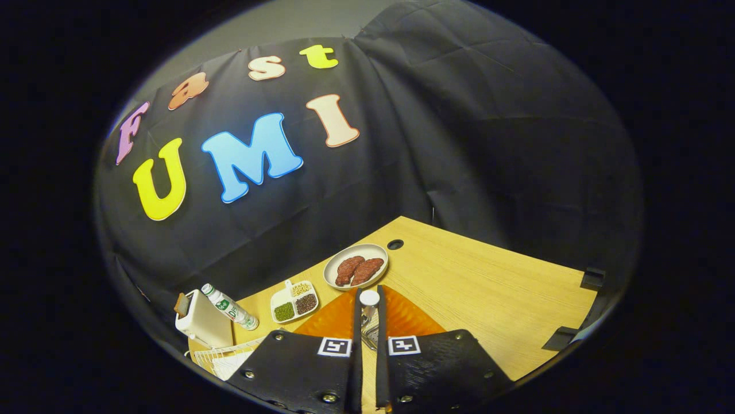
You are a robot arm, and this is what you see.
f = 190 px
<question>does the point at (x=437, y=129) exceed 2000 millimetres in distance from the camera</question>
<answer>no</answer>
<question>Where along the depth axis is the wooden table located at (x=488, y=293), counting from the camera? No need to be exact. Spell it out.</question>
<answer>two hundred seventy-five millimetres</answer>
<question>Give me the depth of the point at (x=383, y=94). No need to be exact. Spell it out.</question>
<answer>seven hundred seventy-one millimetres</answer>
